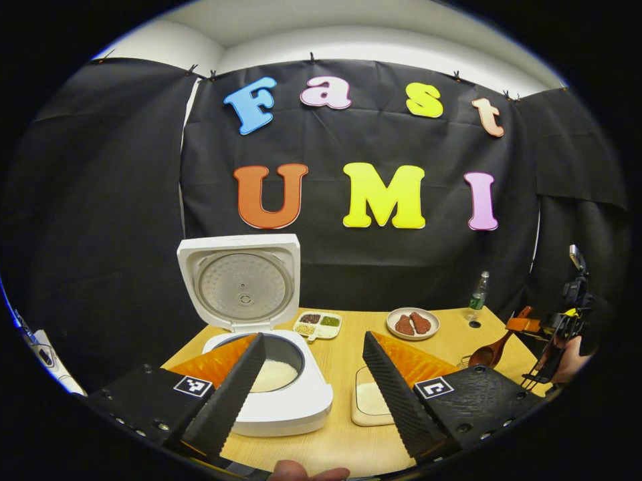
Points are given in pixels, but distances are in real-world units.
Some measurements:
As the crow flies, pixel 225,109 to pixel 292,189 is 586 mm.
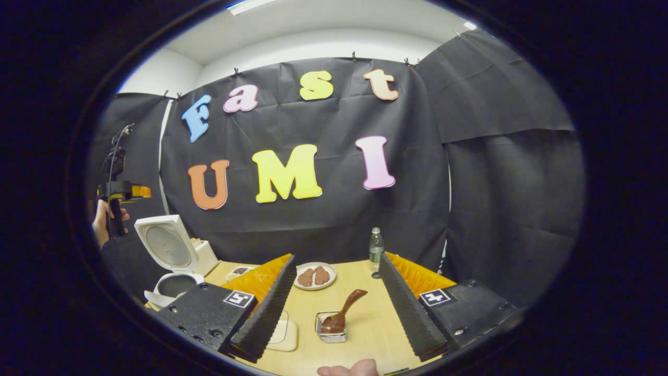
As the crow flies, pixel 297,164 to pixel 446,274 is 1267 mm.
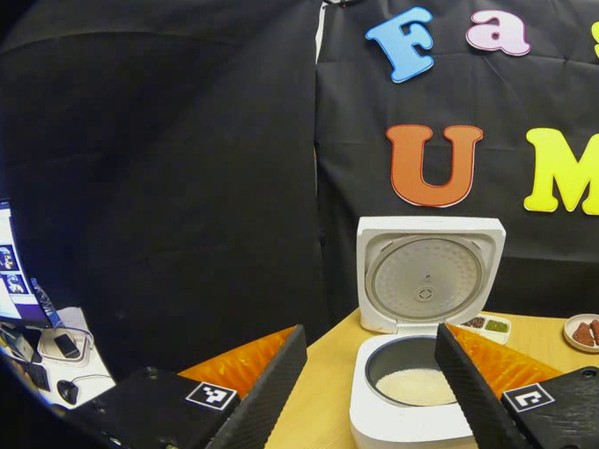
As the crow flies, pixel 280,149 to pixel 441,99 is 555 mm.
